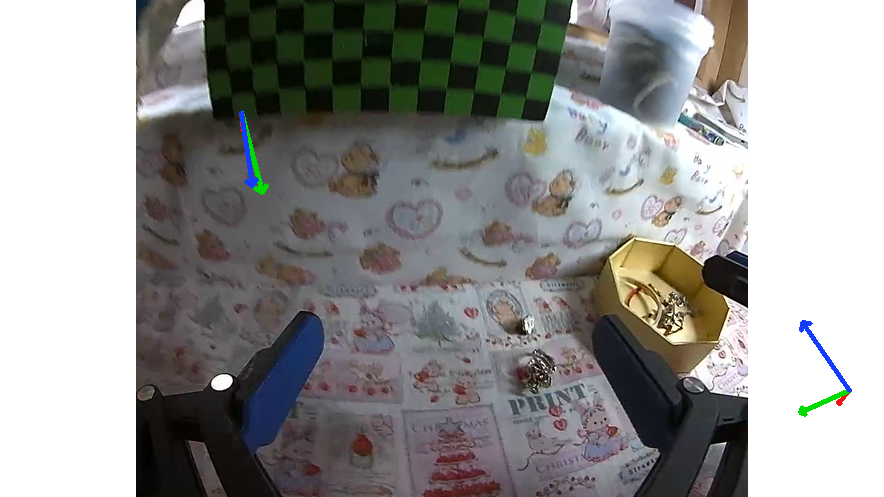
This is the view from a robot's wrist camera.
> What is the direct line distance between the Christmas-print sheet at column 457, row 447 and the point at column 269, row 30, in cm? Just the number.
22.9
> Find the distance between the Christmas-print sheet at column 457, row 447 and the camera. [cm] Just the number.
15.6
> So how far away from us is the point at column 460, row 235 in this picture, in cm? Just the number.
22.7
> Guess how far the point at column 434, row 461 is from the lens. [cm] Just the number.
14.8
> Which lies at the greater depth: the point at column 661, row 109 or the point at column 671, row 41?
point at column 661, row 109
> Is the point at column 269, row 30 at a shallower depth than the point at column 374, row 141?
Yes
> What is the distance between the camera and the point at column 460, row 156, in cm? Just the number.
18.4
